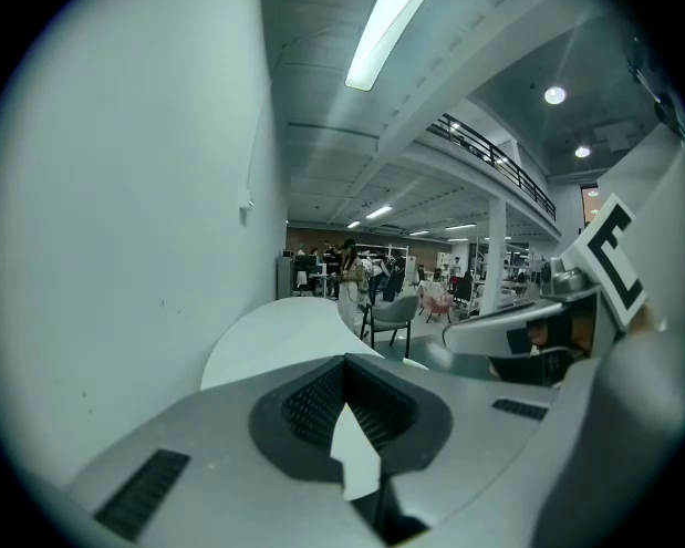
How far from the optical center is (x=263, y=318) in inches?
31.59

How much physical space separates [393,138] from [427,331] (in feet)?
10.109

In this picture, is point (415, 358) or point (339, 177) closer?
point (415, 358)

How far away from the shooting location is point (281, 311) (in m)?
0.930

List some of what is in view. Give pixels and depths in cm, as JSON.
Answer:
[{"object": "table", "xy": [280, 332], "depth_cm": 67.6}]

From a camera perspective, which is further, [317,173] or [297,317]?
[317,173]

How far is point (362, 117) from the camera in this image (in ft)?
4.528

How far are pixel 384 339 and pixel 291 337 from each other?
74.25 inches

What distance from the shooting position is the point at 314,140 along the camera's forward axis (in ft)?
5.294

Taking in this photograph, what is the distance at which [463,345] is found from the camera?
0.383ft

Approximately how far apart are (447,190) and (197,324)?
4267 mm

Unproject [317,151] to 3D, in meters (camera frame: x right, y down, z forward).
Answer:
(-0.369, -1.788, 2.093)

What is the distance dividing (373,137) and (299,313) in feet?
7.119

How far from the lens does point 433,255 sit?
5.402m

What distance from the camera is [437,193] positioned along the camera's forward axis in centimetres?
326.1

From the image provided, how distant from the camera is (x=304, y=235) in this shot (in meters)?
5.001

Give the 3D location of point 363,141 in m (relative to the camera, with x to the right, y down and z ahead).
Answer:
(0.257, -1.622, 1.715)

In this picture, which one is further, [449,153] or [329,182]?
[329,182]
